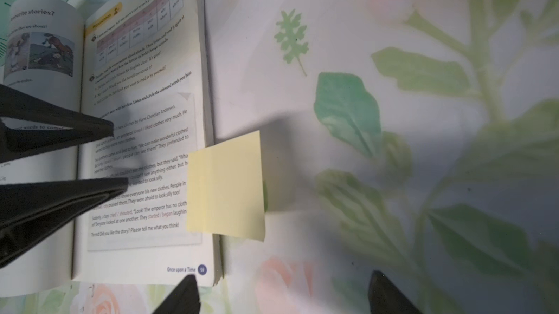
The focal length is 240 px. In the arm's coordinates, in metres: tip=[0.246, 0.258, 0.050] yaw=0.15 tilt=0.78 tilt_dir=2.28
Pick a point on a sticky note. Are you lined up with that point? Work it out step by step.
Sticky note: at (226, 188)
Spot straight below the gripper: (310, 256)
Error right in the image ≈ -0.044 m
Error up in the image ≈ 0.034 m
Image right, in the arm's axes = (cos(yaw), sin(yaw)) = (cos(0.15), sin(0.15)) = (0.989, 0.149)
Image up, in the arm's axes = (-sin(yaw), cos(yaw)) = (-0.149, 0.989)
Move = error right × image right + error up × image up = -0.044 × (0.989, 0.149) + 0.034 × (-0.149, 0.989) = (-0.049, 0.027) m
New position = tip + move = (0.246, 0.258) + (-0.049, 0.027) = (0.197, 0.285) m
Length of the move = √((-0.049)² + 0.027²) = 0.056 m
Lined up (within 0.02 m)? 0.056 ≥ 0.02, so no
